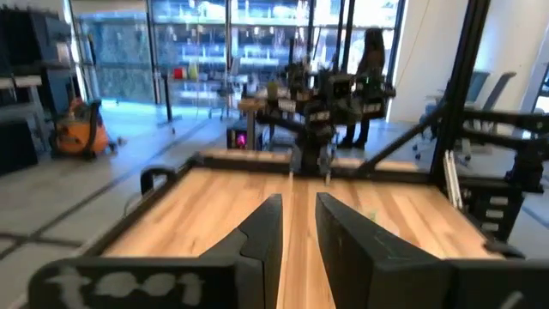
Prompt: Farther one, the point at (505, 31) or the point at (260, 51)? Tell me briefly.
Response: That would be the point at (260, 51).

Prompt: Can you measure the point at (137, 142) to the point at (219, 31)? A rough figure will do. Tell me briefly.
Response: About 202cm, straight-line.

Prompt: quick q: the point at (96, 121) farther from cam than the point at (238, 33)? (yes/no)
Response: no

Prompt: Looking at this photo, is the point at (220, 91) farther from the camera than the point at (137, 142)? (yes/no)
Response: yes

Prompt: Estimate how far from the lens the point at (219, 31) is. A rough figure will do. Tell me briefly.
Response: That's 418cm.

